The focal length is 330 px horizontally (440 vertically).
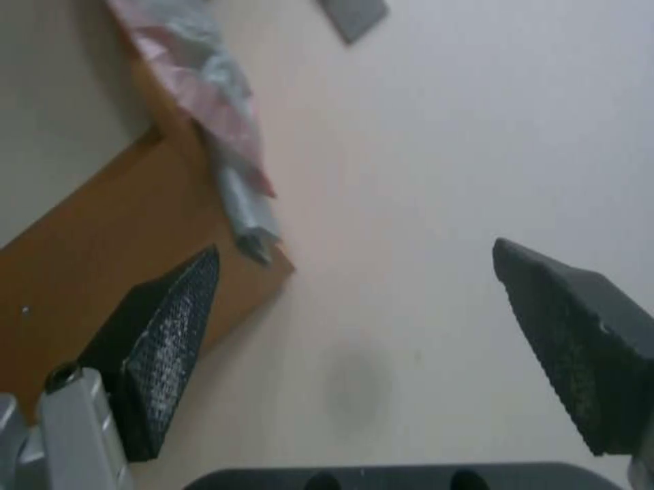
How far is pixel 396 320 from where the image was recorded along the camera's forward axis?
1.494 feet

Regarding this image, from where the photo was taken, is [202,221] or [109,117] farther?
[202,221]

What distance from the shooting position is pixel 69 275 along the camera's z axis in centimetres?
24.9

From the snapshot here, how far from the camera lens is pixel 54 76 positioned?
9.27 inches

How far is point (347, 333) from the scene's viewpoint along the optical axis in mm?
468

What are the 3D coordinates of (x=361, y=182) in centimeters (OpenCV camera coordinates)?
(5.3, -7.2, 52.2)

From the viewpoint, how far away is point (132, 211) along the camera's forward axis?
0.241m

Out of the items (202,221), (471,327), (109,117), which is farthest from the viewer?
(471,327)

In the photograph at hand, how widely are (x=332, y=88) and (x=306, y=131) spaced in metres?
0.077

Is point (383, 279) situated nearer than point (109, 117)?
No

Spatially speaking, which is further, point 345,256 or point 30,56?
point 345,256

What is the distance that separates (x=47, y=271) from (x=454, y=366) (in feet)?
1.394

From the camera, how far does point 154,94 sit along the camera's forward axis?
20.5 centimetres

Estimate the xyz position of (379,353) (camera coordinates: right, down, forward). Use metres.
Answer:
(0.070, 0.113, 0.450)

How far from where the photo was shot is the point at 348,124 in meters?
0.553

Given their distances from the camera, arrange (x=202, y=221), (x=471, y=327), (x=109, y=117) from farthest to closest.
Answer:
1. (x=471, y=327)
2. (x=202, y=221)
3. (x=109, y=117)

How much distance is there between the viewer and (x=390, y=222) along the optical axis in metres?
0.495

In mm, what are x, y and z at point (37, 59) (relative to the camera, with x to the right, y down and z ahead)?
(-214, -102, 242)

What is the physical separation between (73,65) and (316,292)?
0.341 meters

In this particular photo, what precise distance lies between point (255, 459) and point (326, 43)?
53.1 centimetres

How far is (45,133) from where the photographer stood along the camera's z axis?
0.225 meters

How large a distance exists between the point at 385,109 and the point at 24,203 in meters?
0.470

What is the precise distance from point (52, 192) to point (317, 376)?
343 mm
